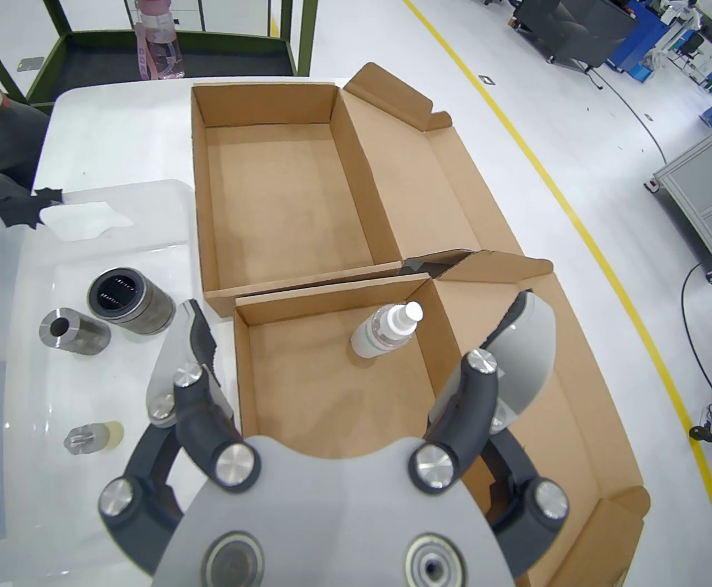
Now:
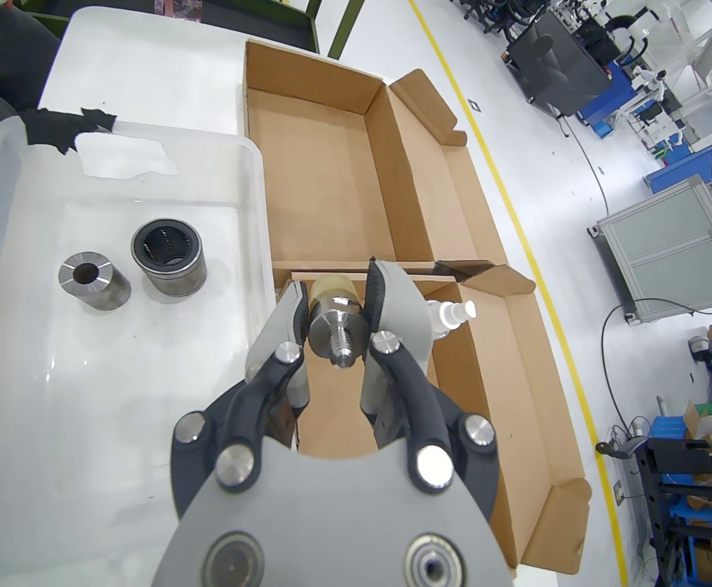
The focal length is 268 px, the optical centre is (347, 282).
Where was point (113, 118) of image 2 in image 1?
[60, 191]
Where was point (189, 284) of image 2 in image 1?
[150, 323]
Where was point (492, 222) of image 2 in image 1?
[491, 201]
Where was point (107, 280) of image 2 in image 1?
[75, 331]
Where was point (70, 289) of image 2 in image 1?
[48, 343]
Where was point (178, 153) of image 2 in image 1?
[124, 206]
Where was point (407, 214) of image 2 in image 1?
[374, 214]
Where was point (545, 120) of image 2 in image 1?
[572, 76]
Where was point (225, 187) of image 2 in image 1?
[183, 226]
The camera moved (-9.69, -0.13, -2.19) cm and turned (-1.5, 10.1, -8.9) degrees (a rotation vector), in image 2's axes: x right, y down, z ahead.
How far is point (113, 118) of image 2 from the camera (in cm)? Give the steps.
Match in image 1: (60, 191)
Lens distortion: too large to triangulate
Depth ≈ 19.8 cm
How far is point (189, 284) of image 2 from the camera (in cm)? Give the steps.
Match in image 1: (150, 323)
Lens distortion: small
With the camera's turn undone = (150, 323) rotated by (1.5, -10.1, 8.9) degrees = (62, 282)
Shift in x = 62 - 189 = -127 px
Pixels from centre = 62 - 347 = -285 px
Depth = (focal length · move right - pixels from centre · move ahead) / shift = (268 · (-9.69) - (-285) · (-2.19)) / (-127) = (-2596.92 - 624.15) / (-127) = -3221.07 / (-127) = 25.4 cm
